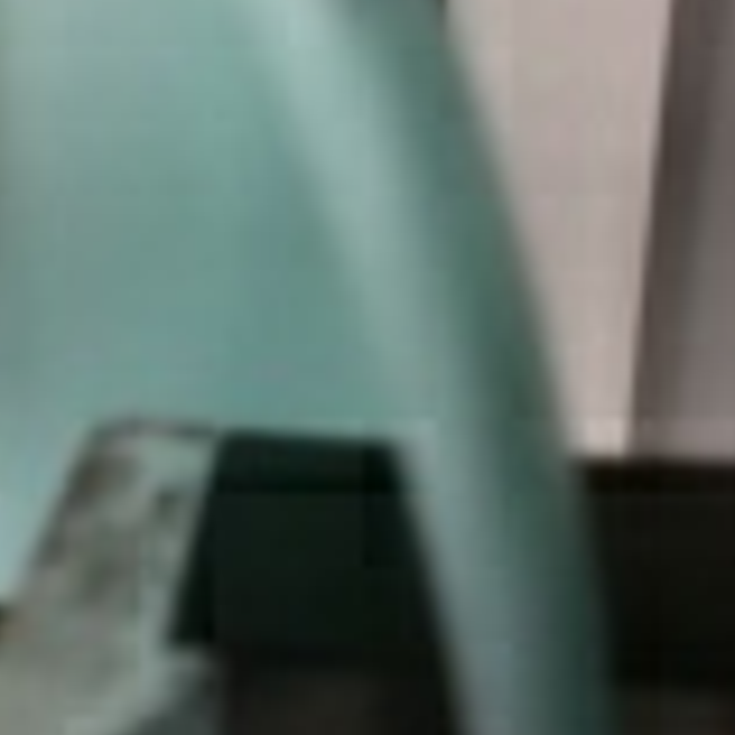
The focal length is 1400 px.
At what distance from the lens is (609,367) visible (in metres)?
0.14

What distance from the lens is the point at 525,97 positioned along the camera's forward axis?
129 mm

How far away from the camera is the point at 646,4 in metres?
0.12

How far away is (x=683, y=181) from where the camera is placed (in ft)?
0.52

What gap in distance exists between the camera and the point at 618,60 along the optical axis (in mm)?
126

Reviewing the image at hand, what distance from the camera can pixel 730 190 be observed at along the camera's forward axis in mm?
161

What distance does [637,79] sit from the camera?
0.415 feet

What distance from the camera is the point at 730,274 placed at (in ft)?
0.54

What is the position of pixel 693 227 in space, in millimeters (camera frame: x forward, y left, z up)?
(163, -38, 16)

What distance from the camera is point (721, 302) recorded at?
167 millimetres

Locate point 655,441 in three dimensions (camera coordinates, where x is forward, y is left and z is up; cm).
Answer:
(17.6, -3.6, -0.9)
